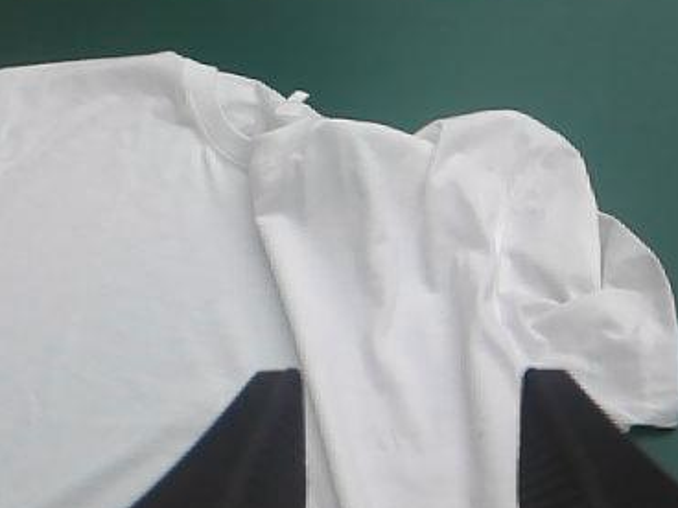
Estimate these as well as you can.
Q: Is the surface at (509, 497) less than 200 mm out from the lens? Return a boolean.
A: false
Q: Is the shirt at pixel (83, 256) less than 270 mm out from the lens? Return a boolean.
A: false
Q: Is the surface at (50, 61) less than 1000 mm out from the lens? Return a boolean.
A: true
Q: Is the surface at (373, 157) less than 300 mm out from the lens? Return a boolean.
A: false
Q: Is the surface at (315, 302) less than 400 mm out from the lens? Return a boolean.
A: false
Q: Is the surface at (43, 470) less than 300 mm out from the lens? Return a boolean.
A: false
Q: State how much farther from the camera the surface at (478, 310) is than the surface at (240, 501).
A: 453 mm
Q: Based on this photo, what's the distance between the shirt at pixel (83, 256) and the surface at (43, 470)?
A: 143 mm
